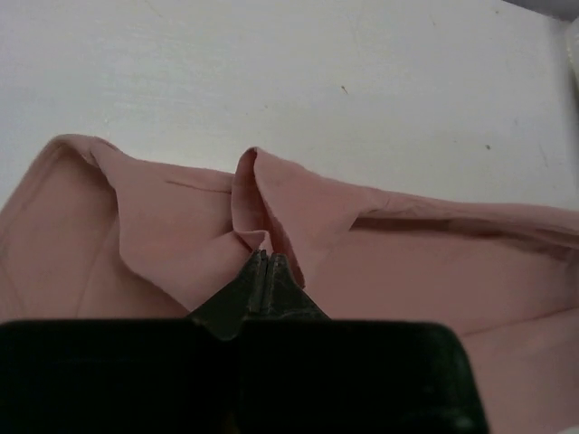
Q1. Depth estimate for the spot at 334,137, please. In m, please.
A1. 0.335 m

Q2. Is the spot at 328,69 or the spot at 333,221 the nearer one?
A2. the spot at 333,221

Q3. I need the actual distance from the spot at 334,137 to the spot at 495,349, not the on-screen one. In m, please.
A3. 0.274 m

